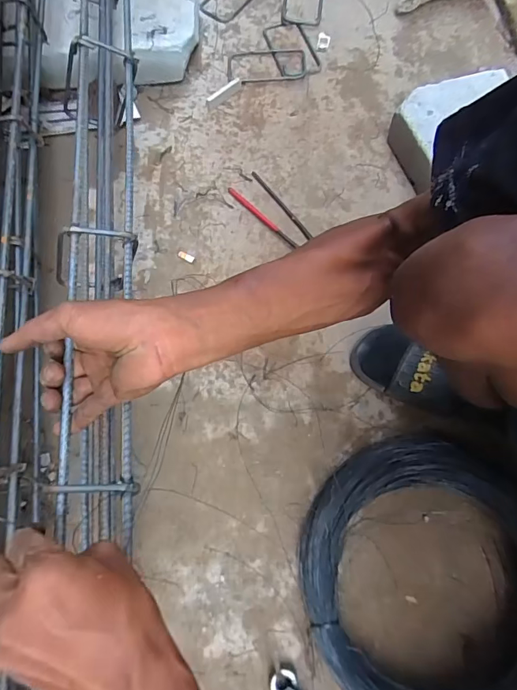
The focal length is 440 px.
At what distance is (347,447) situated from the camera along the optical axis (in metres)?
0.62

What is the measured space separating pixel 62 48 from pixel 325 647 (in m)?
0.94

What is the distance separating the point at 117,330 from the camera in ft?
0.99

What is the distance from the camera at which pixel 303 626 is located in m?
0.56

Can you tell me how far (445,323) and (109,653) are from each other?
10.15 inches

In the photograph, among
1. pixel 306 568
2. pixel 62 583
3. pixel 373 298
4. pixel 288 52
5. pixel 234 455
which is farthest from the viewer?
pixel 288 52

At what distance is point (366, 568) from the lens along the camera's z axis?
0.58m

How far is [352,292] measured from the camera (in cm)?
38.4

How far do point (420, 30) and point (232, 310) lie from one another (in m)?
0.82

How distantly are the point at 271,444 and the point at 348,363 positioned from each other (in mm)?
163

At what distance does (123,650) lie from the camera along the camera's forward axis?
23.5 cm

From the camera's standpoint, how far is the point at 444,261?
0.872 ft

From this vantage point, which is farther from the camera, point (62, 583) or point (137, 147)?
point (137, 147)

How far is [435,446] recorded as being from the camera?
1.872 feet

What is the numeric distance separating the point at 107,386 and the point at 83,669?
0.17 meters

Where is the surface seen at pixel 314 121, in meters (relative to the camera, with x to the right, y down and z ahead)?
(0.099, -0.398, 0.764)

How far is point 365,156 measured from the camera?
745 mm

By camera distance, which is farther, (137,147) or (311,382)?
(137,147)

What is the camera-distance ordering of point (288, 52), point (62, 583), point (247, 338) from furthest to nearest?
point (288, 52) > point (247, 338) > point (62, 583)

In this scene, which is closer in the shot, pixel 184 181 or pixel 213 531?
pixel 213 531

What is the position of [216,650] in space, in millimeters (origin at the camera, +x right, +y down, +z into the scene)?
(-52, 372, 554)

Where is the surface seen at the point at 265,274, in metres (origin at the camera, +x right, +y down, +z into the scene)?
(0.005, -0.057, 0.349)

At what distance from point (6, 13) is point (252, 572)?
3.057 ft
